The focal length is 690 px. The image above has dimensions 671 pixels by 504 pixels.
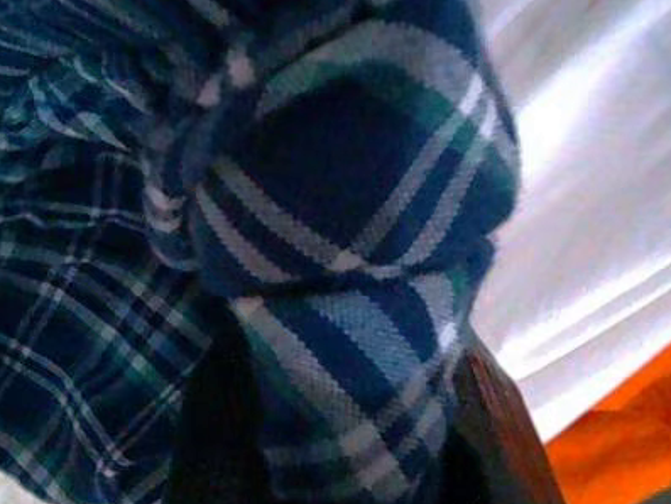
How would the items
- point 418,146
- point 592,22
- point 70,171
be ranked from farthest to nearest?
point 592,22 → point 70,171 → point 418,146

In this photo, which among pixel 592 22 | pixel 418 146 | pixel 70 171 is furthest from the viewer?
pixel 592 22

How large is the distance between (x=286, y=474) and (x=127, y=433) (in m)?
0.064

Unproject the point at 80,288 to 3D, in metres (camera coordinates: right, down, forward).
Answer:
(-0.045, 0.006, 0.118)

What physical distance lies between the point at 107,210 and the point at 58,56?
0.032 metres

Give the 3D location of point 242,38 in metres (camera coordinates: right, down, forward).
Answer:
(-0.008, -0.020, 0.062)

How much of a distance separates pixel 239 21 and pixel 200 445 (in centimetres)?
3.9

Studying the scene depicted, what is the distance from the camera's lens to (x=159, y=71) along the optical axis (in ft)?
0.227

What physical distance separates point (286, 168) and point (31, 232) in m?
0.079

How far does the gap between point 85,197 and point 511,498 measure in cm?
8.3

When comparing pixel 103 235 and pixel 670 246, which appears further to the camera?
pixel 670 246

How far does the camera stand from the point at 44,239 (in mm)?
118

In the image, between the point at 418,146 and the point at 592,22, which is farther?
the point at 592,22

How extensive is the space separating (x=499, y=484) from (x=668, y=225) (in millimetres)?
370

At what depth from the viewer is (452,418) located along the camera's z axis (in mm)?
70

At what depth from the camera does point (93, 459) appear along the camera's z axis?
0.118m

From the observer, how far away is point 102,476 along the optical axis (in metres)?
0.118

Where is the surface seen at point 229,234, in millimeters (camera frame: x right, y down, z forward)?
(-9, -2, 59)

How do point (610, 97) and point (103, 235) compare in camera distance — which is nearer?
point (103, 235)

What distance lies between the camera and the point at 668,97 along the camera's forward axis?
36.5 centimetres

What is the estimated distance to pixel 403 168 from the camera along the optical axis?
56 mm

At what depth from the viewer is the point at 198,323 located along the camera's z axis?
0.361 ft

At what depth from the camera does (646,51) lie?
355 millimetres
